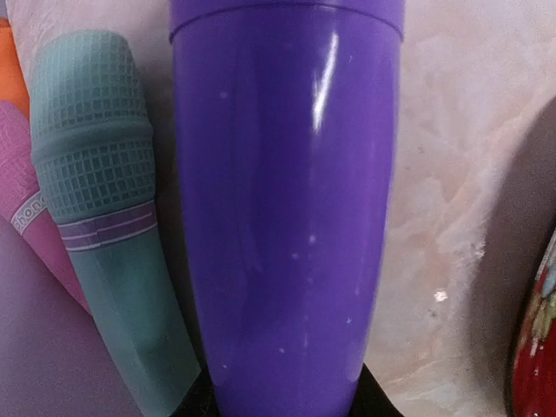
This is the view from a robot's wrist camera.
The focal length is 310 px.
- The purple microphone at <287, 82> is the destination. Which way should the sparkly microphone at <91, 130> be pushed: left or right?
- right
- Is the purple microphone at <287, 82> supposed to come closer to the camera or go farther from the camera to get to the sparkly microphone at <91, 130>?
- farther
